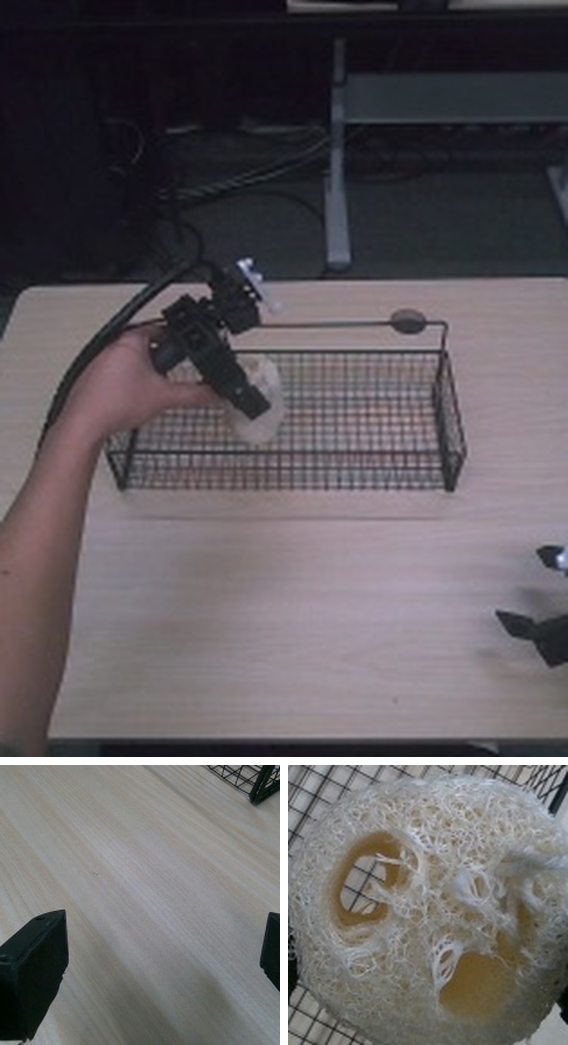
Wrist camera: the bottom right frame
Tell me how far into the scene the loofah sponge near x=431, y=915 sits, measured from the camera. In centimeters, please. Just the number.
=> 7.7
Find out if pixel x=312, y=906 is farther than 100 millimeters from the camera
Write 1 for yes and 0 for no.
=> 0
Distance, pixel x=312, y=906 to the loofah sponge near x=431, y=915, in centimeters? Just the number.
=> 2.4
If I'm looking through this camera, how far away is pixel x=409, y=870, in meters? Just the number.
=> 0.076
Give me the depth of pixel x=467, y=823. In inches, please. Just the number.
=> 3.0
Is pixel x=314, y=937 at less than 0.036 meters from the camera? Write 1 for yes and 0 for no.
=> 0
